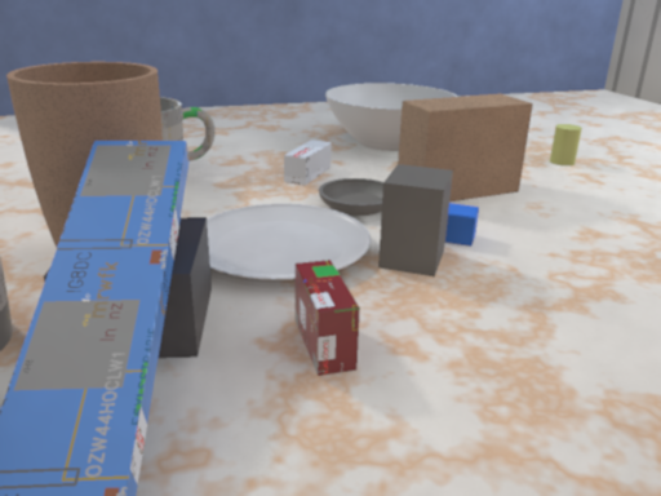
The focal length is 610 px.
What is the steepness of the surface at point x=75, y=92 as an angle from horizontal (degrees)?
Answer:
90°
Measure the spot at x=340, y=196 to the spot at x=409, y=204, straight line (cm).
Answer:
15.8 cm
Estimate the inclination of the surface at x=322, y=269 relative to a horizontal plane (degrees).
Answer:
0°
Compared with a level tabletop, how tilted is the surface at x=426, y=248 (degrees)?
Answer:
90°
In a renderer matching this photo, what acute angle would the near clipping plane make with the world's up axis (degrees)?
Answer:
25°
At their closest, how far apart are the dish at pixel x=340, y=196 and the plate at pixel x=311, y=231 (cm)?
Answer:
0.8 cm
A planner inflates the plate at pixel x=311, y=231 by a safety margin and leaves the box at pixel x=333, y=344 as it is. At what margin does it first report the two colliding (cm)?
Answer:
3.7 cm
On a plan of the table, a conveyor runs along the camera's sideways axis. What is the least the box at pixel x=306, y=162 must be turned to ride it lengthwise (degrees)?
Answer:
67°
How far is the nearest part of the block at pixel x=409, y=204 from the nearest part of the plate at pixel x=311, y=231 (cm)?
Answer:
1.0 cm
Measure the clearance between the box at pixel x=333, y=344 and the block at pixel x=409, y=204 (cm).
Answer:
7.8 cm
